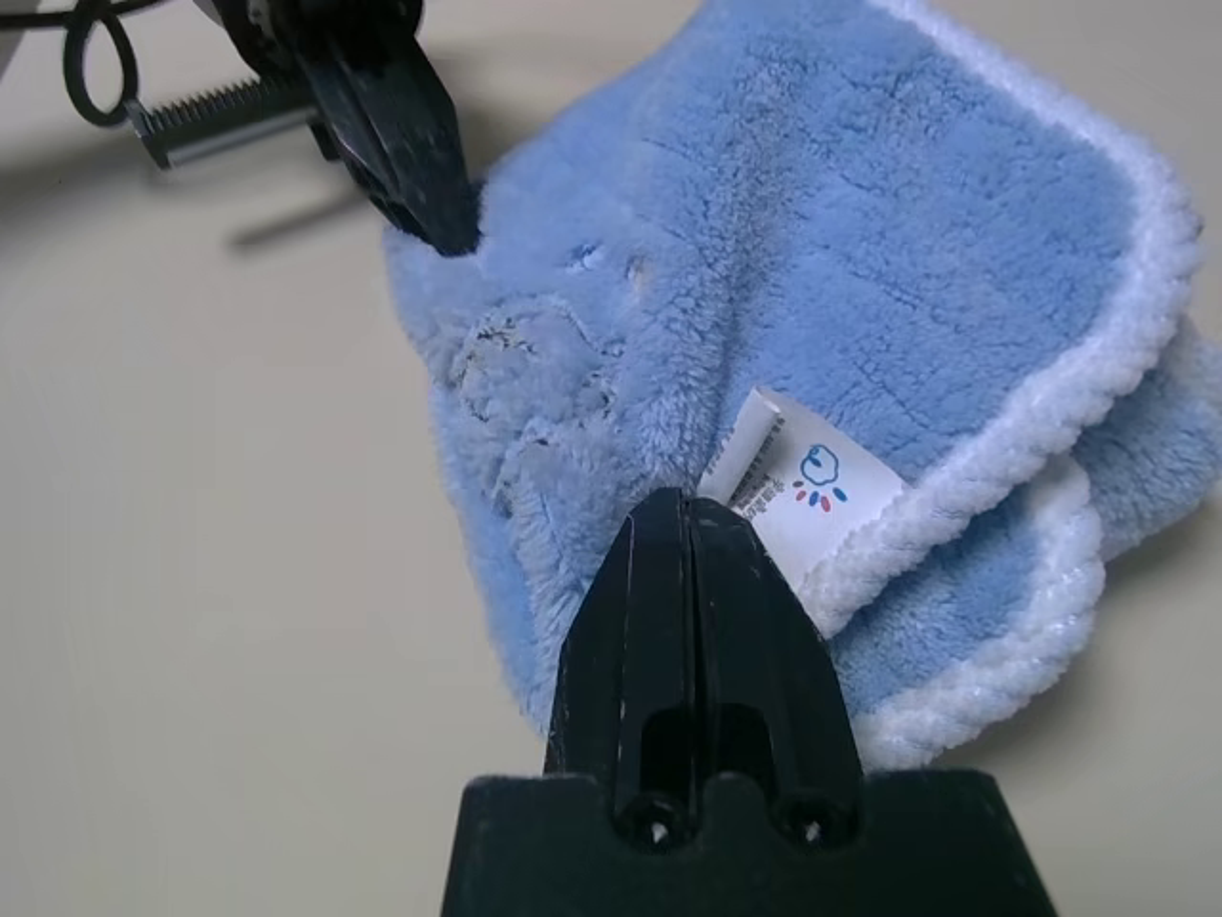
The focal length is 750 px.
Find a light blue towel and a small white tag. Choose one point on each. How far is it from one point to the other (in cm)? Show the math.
Light blue towel: pixel (829, 205), depth: about 14.7 cm
Small white tag: pixel (787, 469), depth: about 13.1 cm
Offset in the image plane: about 5.3 cm
Depth offset = 14.7 - 13.1 = 1.6 cm
Straight-line distance = sqrt(offset in the image plane^2 + depth offset^2) = sqrt(5.3^2 + 1.6^2) = 5.5 cm
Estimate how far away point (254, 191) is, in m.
0.257
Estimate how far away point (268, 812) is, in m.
0.120
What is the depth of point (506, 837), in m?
0.060
